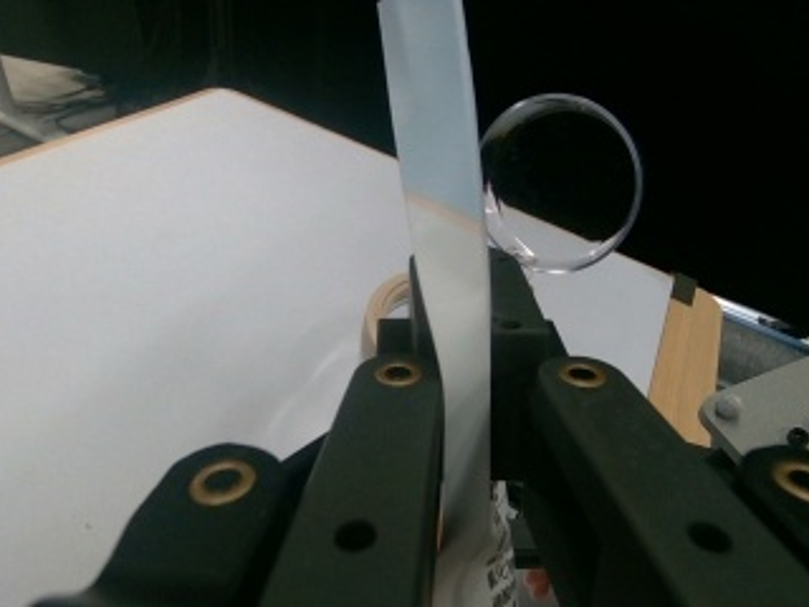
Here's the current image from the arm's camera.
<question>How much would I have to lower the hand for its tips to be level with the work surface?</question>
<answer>191 mm</answer>
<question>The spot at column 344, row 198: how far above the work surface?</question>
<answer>0 mm</answer>
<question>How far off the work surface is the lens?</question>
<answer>256 mm</answer>
